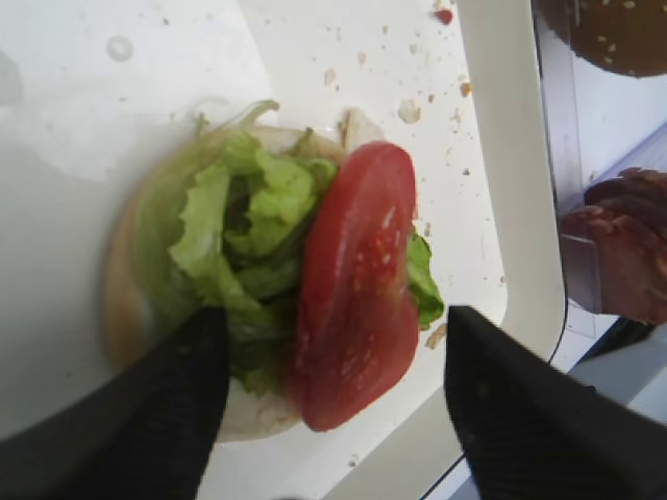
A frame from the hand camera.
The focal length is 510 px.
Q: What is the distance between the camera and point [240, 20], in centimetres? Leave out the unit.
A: 13.9
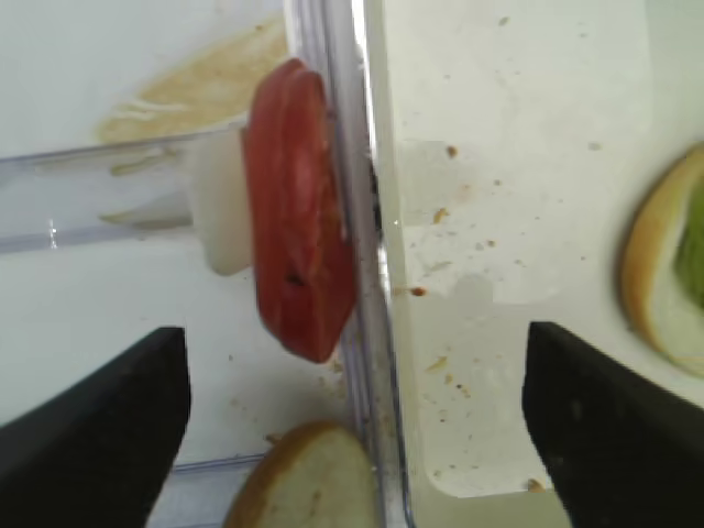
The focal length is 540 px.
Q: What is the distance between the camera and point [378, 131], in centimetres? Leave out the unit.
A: 19.3
